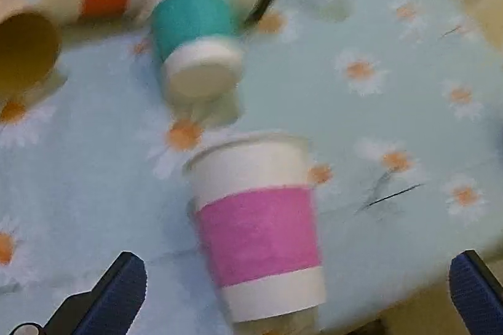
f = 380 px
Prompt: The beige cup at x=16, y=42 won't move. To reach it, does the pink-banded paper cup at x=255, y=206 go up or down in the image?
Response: up

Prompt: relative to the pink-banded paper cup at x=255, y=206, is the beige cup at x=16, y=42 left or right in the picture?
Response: left

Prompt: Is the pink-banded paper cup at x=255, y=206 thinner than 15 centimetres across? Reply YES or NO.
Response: YES

